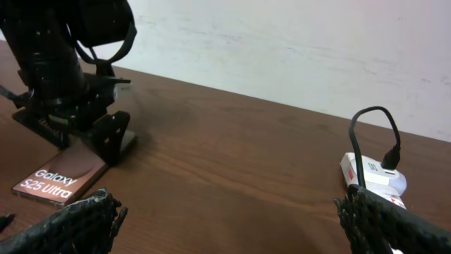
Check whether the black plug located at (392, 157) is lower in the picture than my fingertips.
No.

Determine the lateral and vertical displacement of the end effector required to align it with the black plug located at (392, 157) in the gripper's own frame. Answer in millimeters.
Right 229 millimeters, down 96 millimeters.

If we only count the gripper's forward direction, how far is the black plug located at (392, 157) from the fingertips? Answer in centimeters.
Around 19.2 centimeters.

